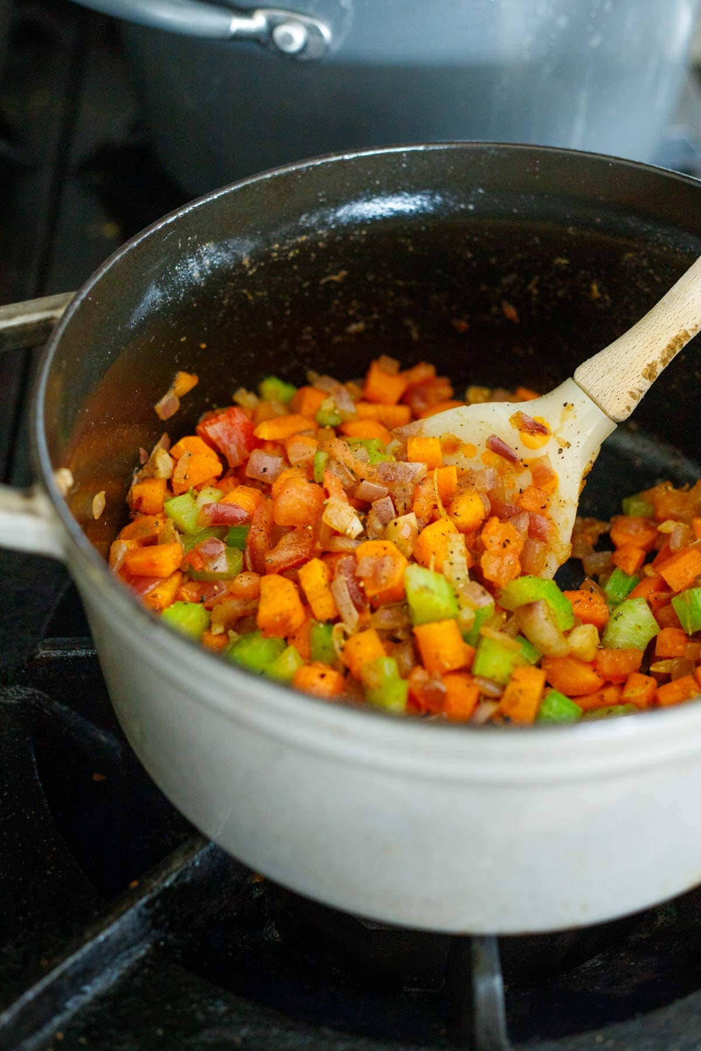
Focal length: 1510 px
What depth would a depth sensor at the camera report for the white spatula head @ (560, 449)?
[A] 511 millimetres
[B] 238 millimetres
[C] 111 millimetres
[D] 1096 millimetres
[A]
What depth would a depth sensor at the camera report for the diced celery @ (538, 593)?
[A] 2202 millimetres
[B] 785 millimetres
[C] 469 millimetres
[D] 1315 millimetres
[C]
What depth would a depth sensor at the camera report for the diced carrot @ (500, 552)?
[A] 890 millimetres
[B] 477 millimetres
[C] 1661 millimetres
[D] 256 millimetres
[B]
